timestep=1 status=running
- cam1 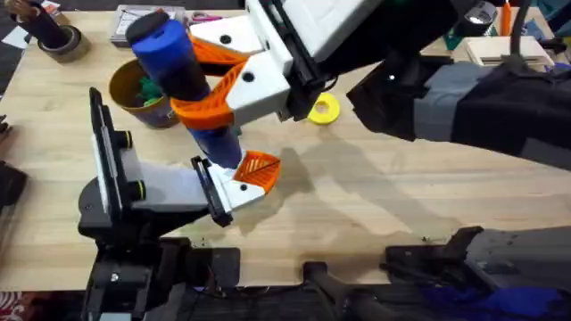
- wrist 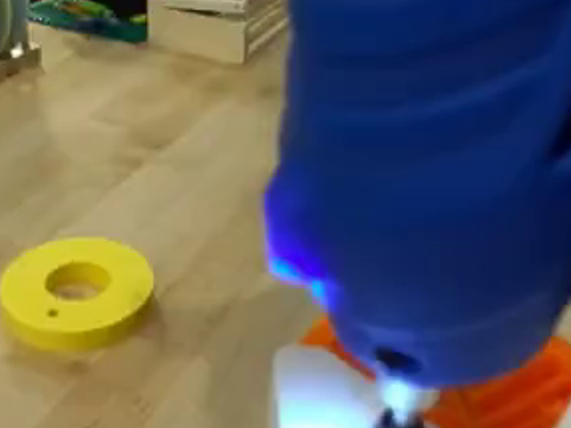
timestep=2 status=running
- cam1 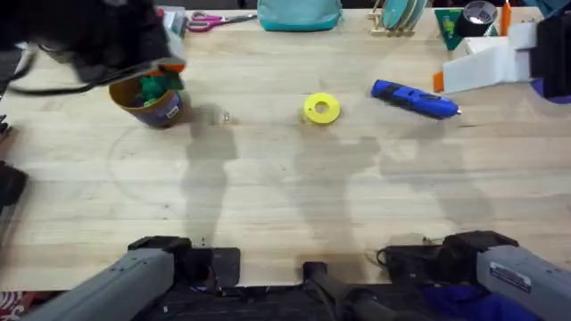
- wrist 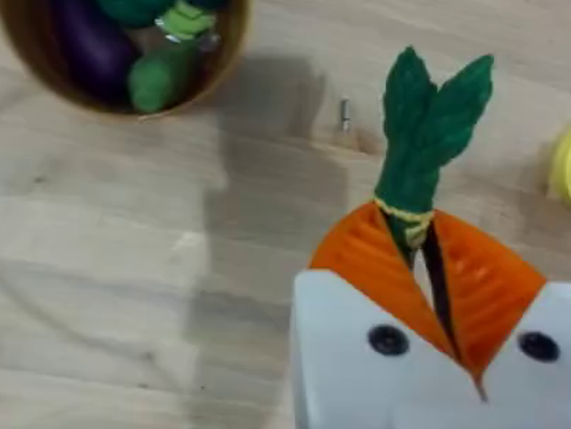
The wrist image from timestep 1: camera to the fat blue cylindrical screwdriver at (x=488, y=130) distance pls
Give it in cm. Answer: 9.8
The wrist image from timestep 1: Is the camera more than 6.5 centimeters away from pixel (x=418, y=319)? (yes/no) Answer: yes
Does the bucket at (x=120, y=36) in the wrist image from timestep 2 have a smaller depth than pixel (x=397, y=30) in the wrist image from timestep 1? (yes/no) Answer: no
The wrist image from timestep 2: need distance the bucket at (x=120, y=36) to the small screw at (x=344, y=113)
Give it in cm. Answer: 17.8
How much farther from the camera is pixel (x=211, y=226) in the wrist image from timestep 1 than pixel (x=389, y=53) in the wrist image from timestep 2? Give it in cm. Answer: 7.8
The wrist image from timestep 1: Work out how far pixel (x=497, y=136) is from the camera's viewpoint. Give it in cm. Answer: 9.8
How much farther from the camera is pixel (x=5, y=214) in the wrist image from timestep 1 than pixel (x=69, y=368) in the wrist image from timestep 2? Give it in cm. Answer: 9.9
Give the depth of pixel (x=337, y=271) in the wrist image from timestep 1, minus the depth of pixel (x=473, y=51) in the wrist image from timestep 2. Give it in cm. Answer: -31.9
